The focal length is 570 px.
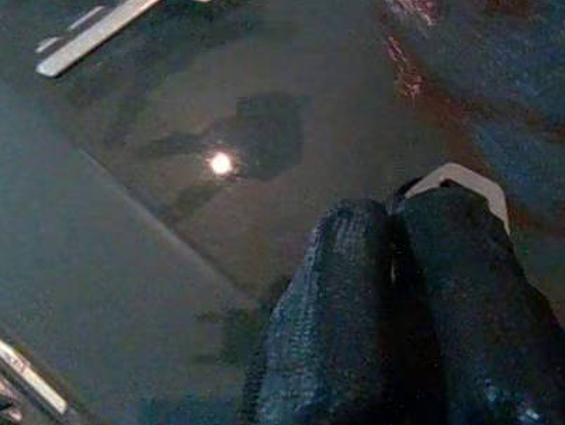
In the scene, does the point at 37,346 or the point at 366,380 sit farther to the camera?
the point at 37,346

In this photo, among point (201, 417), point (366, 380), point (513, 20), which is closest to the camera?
point (366, 380)

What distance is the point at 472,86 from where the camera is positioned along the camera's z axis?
128mm

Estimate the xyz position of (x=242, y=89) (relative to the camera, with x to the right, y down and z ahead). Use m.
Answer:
(-0.009, -0.029, 0.132)

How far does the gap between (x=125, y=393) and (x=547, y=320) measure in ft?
0.277

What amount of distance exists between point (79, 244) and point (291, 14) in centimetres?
7.2

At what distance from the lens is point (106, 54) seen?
14.2 centimetres

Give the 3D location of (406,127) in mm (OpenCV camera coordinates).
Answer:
(28, -19, 125)

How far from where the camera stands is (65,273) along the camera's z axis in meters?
0.131

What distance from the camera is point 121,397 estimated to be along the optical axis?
115 mm

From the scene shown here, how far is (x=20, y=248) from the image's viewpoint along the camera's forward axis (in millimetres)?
135

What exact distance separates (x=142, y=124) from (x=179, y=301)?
1.56 inches

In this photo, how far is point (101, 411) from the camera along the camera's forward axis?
0.367 ft

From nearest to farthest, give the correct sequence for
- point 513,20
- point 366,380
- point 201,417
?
point 366,380 → point 201,417 → point 513,20

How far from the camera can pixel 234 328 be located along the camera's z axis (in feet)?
0.365

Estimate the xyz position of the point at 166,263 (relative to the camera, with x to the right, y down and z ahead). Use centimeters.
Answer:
(-2.4, 1.0, 12.4)

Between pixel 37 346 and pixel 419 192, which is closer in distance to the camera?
pixel 419 192

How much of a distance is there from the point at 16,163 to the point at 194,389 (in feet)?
0.225

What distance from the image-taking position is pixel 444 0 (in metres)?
0.133

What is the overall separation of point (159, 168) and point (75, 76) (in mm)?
35

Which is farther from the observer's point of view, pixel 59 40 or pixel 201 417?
pixel 59 40

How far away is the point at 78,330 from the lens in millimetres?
120
